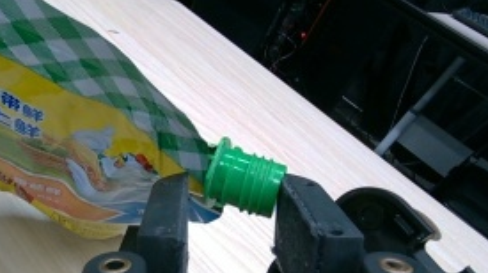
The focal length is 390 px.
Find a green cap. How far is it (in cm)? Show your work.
Location: (244, 176)
Opposite edges: (235, 205), (252, 154)
Apparent span = sqrt((252 - 235)^2 + (205 - 154)^2) = 54 px
Actual span ≈ 1.6 cm
Distance from the camera = focal length * actual span / apparent span = 390 * 1.6 / 54 = 11.6 cm
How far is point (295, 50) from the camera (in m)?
2.008
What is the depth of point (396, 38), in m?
1.785
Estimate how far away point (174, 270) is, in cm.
7.6
